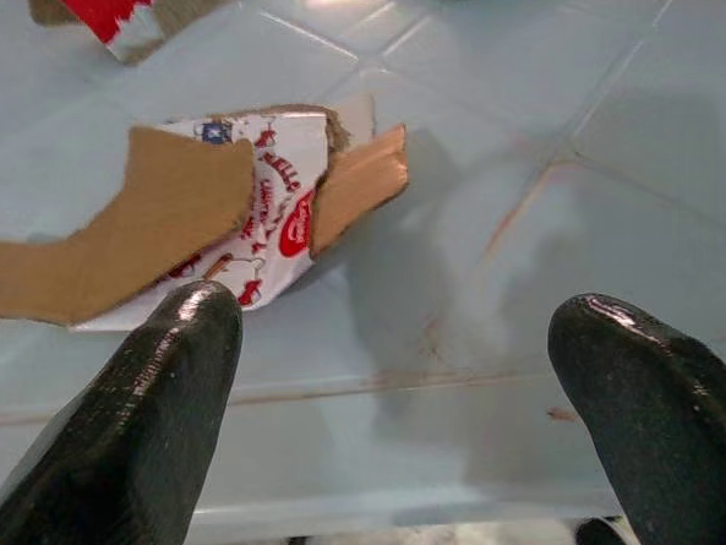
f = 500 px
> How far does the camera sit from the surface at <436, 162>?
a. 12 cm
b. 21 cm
b. 21 cm
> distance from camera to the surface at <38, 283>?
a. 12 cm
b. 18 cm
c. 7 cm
b. 18 cm
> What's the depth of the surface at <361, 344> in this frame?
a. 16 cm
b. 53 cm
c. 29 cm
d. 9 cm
a. 16 cm
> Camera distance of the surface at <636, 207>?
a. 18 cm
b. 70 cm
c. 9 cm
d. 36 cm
a. 18 cm
